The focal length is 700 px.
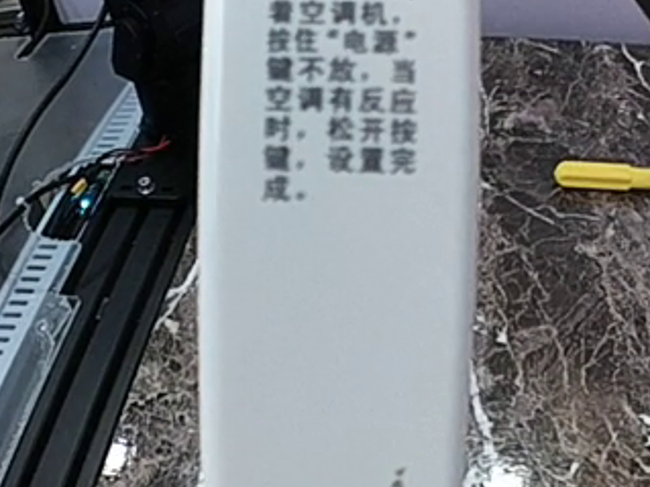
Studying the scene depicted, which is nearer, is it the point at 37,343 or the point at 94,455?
the point at 94,455

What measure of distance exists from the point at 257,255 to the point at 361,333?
0.042 ft

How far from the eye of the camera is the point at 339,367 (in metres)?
0.069

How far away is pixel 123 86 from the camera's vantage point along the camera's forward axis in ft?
2.129

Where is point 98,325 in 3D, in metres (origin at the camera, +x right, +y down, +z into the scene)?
(-0.149, 0.054, 0.444)

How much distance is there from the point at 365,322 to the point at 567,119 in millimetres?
532

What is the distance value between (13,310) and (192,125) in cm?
20.6

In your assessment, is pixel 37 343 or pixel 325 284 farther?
pixel 37 343

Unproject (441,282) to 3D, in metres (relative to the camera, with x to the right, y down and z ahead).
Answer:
(0.011, 0.004, 0.069)

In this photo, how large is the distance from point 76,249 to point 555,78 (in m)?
0.432

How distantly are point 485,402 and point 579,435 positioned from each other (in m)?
0.056

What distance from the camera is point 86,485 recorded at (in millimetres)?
362

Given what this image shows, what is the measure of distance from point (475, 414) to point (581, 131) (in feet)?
0.913

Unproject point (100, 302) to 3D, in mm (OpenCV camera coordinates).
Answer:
(-154, 41, 463)

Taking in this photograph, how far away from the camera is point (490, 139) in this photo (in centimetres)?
54.0

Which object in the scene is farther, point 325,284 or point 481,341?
point 481,341

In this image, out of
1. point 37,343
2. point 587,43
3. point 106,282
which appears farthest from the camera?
point 587,43

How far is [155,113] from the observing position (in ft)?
1.804

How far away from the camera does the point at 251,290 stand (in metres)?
0.068

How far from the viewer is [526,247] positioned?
1.494 feet

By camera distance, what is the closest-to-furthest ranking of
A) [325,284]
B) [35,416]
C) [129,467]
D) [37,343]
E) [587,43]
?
[325,284]
[129,467]
[35,416]
[37,343]
[587,43]

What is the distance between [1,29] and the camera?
2.602 ft

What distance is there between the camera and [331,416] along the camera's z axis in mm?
70
